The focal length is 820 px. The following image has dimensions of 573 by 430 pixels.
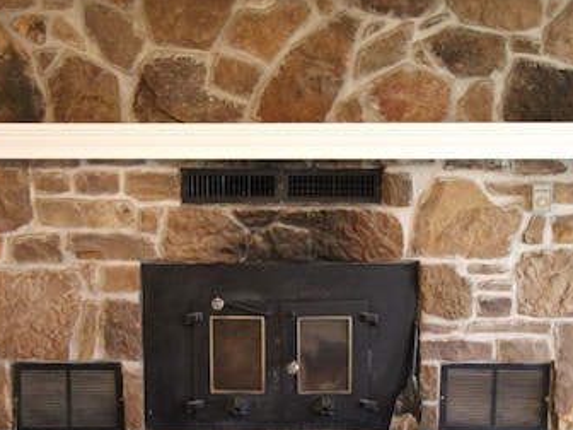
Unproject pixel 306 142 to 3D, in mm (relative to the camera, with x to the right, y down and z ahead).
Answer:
(68, -251, 2884)

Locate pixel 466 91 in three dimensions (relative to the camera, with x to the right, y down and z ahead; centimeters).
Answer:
(66, -45, 307)

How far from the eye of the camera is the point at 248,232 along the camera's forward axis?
3079 mm

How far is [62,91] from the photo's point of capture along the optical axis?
10.1 feet

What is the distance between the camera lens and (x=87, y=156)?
2950 millimetres

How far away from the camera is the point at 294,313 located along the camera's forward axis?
3.12 metres

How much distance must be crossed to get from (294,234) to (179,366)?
2.21 ft

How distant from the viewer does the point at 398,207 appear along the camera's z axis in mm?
3059

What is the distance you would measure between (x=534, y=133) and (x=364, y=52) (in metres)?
0.68

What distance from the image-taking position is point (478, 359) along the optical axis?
3096 mm

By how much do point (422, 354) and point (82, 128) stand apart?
1.50 metres

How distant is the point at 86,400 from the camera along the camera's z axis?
123 inches

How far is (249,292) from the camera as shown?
3.11 meters

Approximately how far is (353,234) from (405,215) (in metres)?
0.20

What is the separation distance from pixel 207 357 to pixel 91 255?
59 centimetres

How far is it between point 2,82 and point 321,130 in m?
1.21

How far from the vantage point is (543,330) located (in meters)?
3.09

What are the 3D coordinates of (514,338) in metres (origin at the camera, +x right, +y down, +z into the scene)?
(0.86, 0.47, 3.09)
